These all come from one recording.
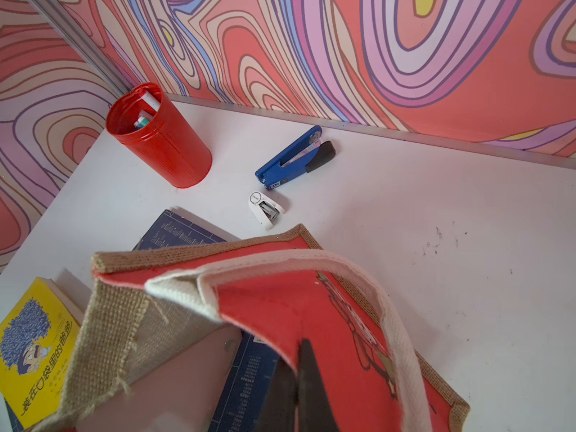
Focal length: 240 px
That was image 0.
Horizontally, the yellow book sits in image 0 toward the left.
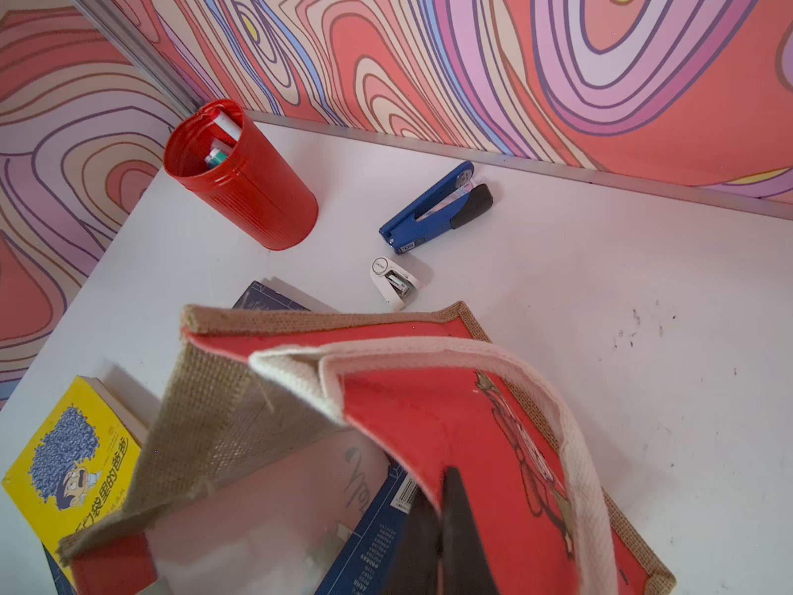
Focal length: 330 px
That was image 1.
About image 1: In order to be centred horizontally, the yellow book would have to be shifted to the right.
